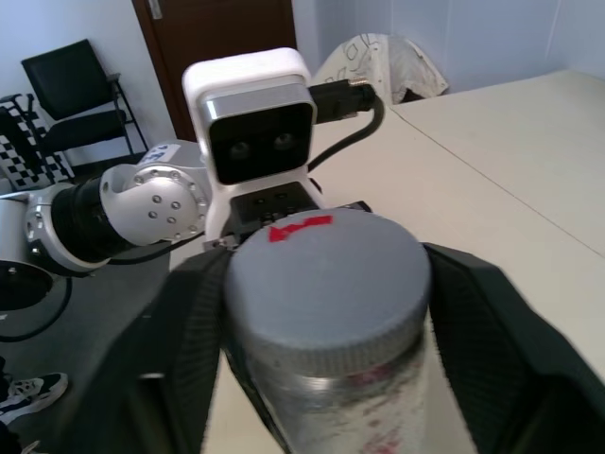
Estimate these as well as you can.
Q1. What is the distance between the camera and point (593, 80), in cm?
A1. Looking through the camera, point (593, 80) is about 68.6 cm away.

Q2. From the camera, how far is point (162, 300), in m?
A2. Point (162, 300) sits 0.071 m from the camera.

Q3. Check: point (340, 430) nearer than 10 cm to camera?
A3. yes

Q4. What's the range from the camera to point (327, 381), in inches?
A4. The estimated depth of point (327, 381) from the camera is 3.0 in.

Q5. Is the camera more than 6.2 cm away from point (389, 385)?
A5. yes

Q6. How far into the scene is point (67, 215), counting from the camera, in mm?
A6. In this image, the depth of point (67, 215) is roughly 239 mm.

